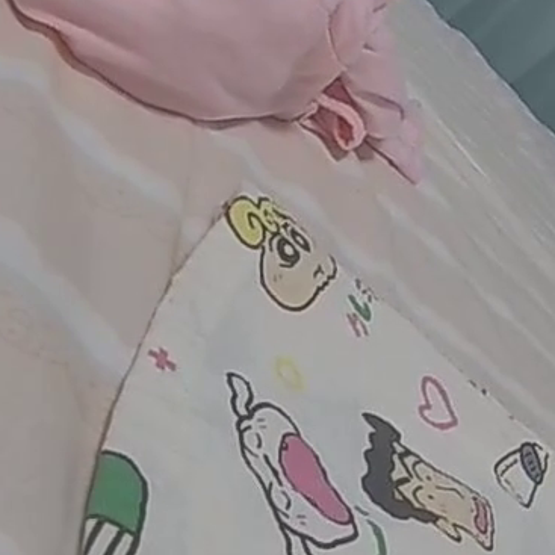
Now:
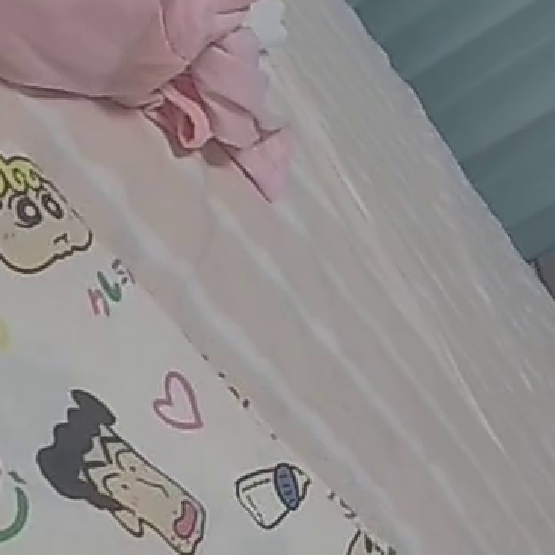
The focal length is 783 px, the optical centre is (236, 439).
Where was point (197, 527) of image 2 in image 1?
[488, 519]
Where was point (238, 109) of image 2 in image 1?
[386, 103]
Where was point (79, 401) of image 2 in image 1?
[371, 424]
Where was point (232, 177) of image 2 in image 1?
[381, 168]
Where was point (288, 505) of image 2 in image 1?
[536, 481]
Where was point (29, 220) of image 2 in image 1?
[289, 258]
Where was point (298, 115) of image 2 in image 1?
[401, 90]
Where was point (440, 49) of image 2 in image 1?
out of view
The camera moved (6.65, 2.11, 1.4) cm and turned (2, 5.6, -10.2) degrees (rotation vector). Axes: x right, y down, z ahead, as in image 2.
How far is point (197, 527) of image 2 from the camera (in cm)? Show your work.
Same point in image 1: (488, 519)
Lens distortion: too large to triangulate
Estimated depth ≈ 25.7 cm
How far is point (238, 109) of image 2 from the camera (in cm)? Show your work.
Same point in image 1: (386, 103)
Lens distortion: too large to triangulate
Estimated depth ≈ 37.7 cm
